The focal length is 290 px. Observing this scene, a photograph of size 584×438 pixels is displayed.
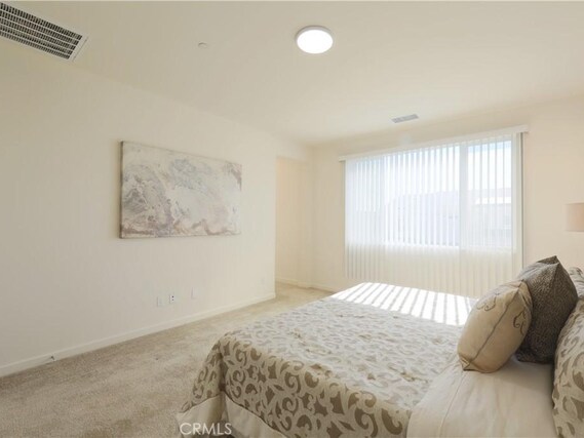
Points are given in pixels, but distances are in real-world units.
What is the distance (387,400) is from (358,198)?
3.69 meters

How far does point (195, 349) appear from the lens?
8.89ft

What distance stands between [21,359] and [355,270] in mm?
3831

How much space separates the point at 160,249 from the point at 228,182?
1.16 metres

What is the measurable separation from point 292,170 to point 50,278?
395 cm

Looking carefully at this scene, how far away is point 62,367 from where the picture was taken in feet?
7.83

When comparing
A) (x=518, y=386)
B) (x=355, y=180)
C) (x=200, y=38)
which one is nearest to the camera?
(x=518, y=386)

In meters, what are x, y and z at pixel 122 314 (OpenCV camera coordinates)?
(-1.66, 0.94, 2.92)

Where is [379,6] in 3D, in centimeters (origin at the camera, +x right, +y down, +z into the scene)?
(54, -130, 173)

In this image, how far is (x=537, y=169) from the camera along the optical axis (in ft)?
9.96

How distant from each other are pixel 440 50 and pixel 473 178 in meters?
1.87

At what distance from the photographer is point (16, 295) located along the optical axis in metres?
2.35

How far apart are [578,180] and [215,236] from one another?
4.07m

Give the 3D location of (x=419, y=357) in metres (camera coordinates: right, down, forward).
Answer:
(0.60, 0.65, 1.32)

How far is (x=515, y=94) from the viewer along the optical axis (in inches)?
112

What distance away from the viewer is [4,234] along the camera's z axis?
2.29m

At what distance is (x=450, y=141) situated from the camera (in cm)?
354

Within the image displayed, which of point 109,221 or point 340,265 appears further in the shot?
point 340,265

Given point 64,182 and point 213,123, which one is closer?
point 64,182

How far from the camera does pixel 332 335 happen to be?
1575 mm

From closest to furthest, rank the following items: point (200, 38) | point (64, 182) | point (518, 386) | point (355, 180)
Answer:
point (518, 386) → point (200, 38) → point (64, 182) → point (355, 180)

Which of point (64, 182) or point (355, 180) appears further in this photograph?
point (355, 180)

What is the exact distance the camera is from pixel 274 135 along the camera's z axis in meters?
4.43
